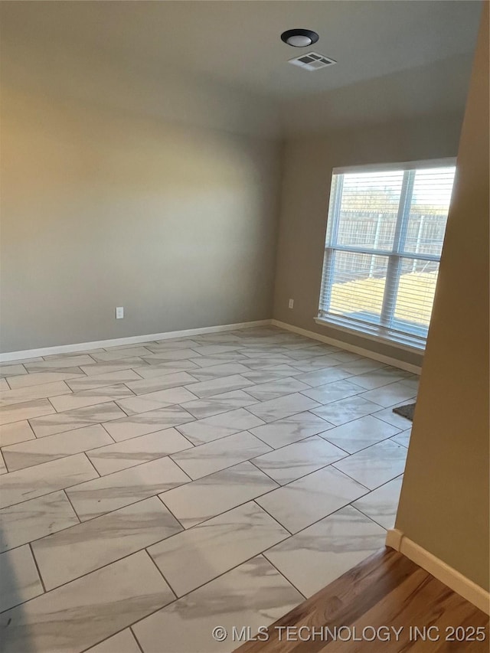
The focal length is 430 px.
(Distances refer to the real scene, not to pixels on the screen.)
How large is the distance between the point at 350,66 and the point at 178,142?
1.83 m

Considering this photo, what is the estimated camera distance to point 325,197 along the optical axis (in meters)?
4.77

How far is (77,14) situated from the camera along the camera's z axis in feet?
9.25

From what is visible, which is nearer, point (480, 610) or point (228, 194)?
point (480, 610)

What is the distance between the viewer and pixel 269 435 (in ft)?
9.13

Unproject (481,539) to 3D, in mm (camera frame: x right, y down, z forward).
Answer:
(820, 737, 1489)

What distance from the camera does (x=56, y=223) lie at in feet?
12.6

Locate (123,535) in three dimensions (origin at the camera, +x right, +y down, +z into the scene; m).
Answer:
(-0.52, 0.90, 1.85)

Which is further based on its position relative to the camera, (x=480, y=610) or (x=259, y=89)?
(x=259, y=89)

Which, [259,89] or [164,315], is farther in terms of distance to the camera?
[164,315]

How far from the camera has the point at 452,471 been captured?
155 centimetres

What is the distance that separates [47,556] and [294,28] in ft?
10.7

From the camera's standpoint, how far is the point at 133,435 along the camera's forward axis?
266 centimetres

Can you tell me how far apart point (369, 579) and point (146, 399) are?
6.59 ft

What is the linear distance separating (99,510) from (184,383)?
5.30 ft

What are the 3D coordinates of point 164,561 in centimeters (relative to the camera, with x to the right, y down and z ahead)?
(-32, 94, 172)

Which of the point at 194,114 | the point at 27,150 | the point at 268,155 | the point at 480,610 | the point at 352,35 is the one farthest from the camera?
the point at 268,155

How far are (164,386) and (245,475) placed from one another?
1.34m

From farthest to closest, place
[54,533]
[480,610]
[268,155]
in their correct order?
1. [268,155]
2. [54,533]
3. [480,610]

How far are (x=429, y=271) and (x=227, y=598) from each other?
3.28 m

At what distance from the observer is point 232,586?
1.63 m

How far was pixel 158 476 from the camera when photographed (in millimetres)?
2270

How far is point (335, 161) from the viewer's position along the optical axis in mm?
4586
